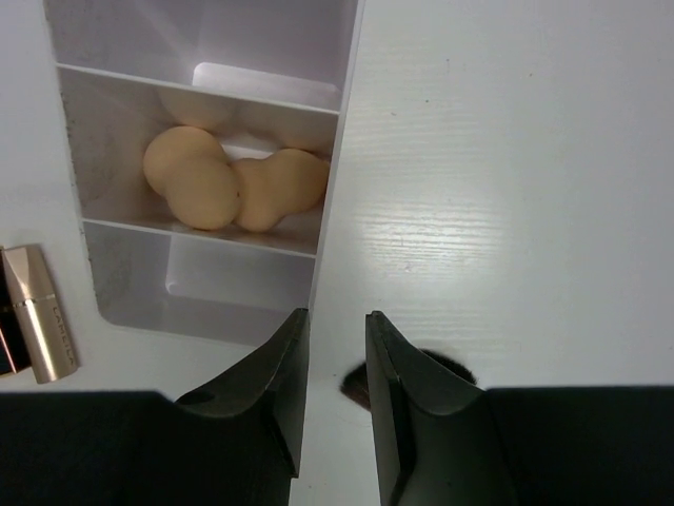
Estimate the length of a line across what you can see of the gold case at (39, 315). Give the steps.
Actual size: about 7.9 cm
Edge pixels: (17, 246), (60, 379)
Apparent size = sqrt((60 - 17)^2 + (379 - 246)^2) = 140 px
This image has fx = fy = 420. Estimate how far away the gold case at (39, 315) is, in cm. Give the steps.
Distance = focal length * actual size / apparent size = 420 * 7.9 / 140 = 23.7 cm
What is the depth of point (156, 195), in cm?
20.4
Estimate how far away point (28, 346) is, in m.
0.231
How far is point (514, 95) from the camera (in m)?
0.243
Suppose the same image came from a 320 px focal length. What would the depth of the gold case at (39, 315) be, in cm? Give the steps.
Distance = focal length * actual size / apparent size = 320 * 7.9 / 140 = 18.1 cm
